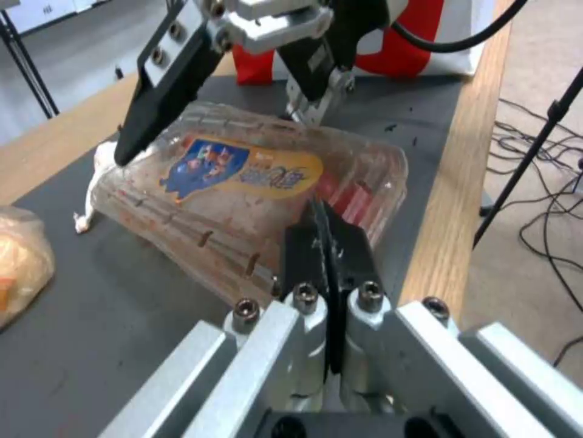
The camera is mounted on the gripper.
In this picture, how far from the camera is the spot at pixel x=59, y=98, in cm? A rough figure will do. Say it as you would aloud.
two hundred thirty-three centimetres
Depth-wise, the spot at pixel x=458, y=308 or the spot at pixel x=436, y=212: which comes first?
the spot at pixel x=458, y=308
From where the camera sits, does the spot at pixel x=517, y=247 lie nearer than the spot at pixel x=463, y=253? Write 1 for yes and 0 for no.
0
